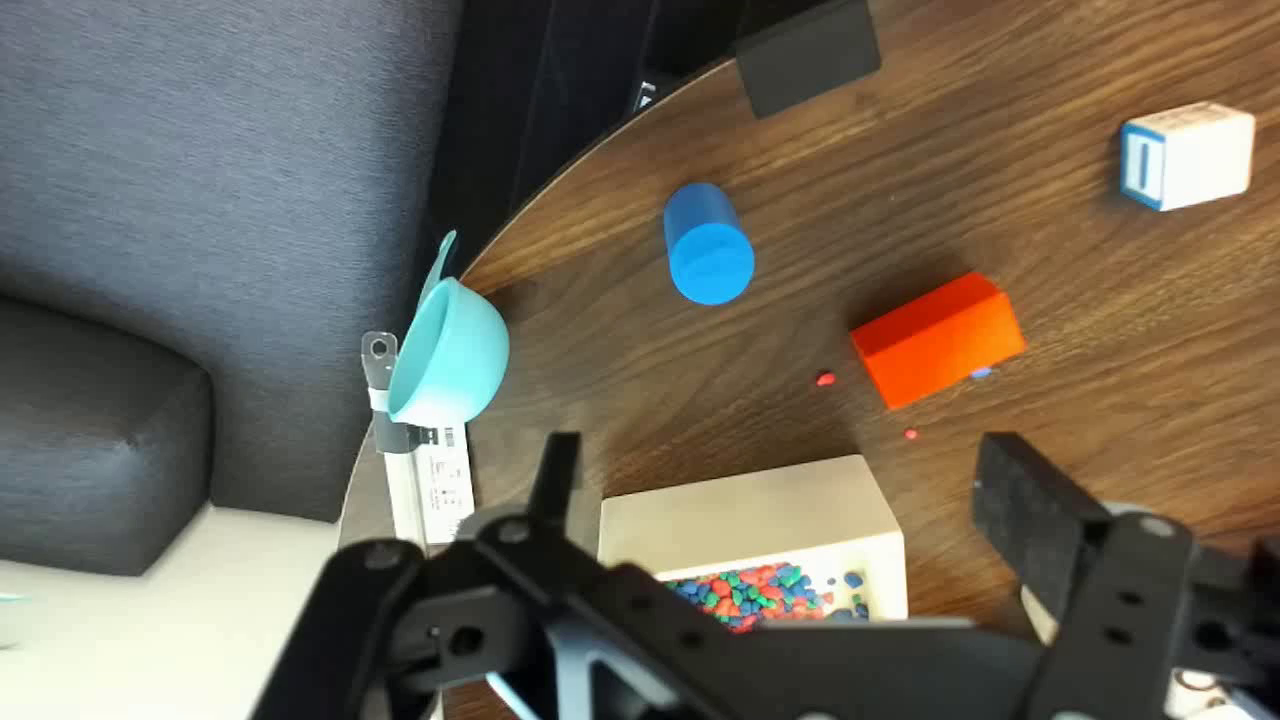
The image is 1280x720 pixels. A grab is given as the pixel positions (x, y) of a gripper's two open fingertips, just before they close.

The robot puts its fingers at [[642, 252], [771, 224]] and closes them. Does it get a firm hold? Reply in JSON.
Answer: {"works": true}

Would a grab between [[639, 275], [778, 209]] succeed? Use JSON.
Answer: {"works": true}

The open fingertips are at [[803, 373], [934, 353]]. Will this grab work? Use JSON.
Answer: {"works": false, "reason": "finger_hits_object"}

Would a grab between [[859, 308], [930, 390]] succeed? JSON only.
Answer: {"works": true}

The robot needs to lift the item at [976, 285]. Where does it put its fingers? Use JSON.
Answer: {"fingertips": [[926, 251], [936, 407]]}

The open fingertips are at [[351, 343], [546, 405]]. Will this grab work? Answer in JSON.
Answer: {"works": true}

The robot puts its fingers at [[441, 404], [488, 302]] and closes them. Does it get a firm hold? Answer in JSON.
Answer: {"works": false, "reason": "slips"}

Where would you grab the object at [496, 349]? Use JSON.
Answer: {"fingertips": [[355, 355], [532, 367]]}

